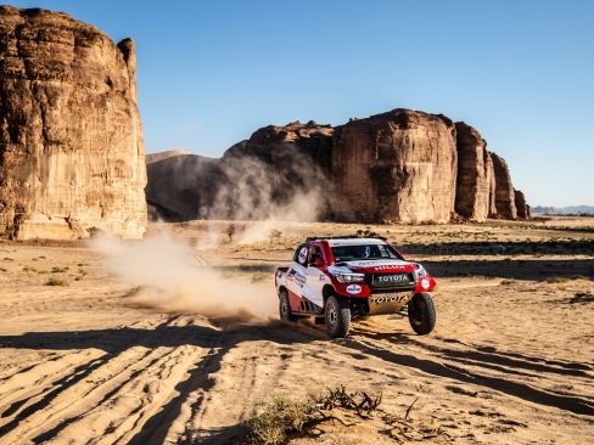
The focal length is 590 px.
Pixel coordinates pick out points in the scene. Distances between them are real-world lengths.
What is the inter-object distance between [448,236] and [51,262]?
43.7 m

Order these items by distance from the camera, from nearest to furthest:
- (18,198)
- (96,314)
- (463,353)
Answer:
1. (463,353)
2. (96,314)
3. (18,198)

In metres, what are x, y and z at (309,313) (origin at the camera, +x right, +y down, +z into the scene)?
(0.27, 1.96, 12.69)

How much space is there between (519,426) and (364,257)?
6.90 meters

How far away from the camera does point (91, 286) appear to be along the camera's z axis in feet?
74.4

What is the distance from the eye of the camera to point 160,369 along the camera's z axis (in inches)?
344

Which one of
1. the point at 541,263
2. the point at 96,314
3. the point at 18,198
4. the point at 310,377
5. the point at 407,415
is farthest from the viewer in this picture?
the point at 18,198

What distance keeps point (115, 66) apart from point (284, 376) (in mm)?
49452

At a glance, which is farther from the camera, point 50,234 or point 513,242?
point 513,242

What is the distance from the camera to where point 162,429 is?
18.9 feet

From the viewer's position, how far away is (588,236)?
7532 cm

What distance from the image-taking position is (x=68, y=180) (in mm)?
46395

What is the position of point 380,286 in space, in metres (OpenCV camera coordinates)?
(1.57, 1.21, 11.17)

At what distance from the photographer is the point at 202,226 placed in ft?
219

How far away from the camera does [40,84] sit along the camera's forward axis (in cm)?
4589

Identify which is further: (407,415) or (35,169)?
(35,169)

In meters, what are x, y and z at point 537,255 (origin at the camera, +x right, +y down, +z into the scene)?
(15.98, 2.23, 39.84)

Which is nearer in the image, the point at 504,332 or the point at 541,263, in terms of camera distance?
the point at 504,332

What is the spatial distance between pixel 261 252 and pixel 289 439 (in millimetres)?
39210

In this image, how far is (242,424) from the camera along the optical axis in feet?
18.7

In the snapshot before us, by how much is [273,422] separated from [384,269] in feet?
20.8

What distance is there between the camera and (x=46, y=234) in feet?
147

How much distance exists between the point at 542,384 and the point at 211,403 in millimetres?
4150
